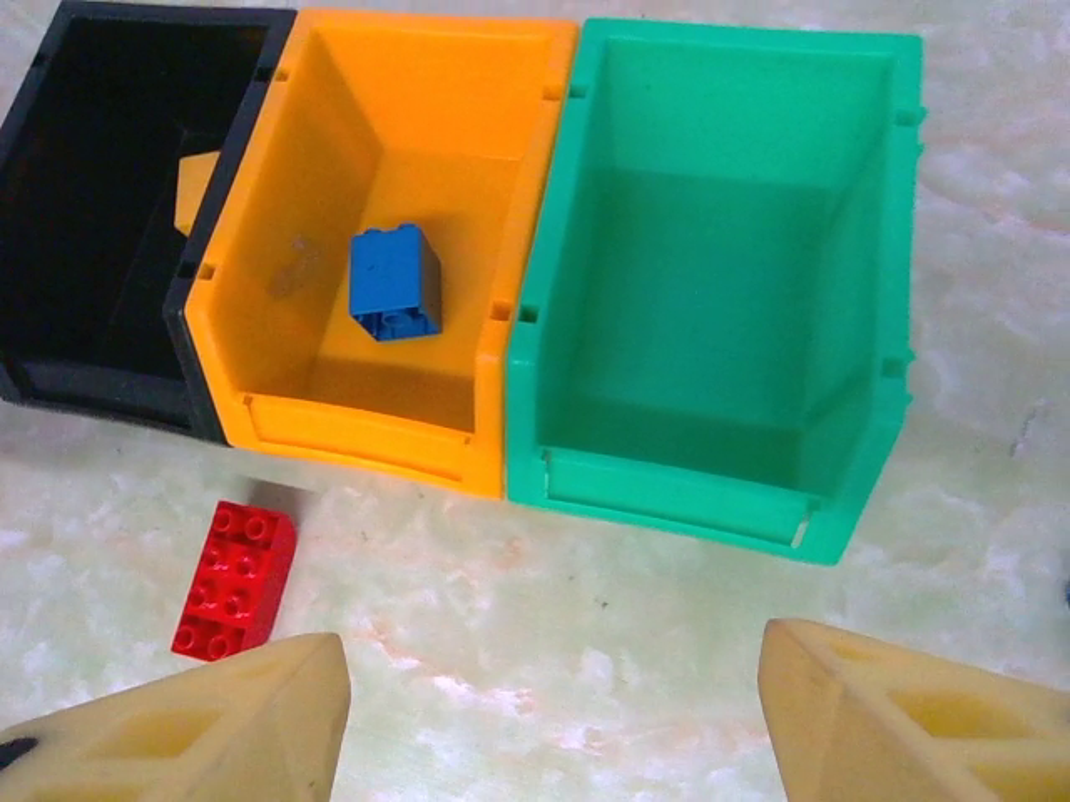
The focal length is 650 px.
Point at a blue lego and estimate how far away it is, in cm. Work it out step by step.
Pixel: (395, 271)
Edge pixels: (393, 229), (396, 338)
Span in the image = √((396 - 393)² + (338 - 229)²) = 109 px
True span ≈ 4.9 cm
Distance from the camera = focal length × true span / span in the image = 650 × 4.9 / 109 = 29.2 cm
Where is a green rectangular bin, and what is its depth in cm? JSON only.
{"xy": [711, 343], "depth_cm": 28.1}
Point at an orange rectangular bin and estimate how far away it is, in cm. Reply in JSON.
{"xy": [403, 117], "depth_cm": 30.7}
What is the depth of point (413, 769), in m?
0.255
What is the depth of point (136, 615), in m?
0.290
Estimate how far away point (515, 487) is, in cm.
24.1
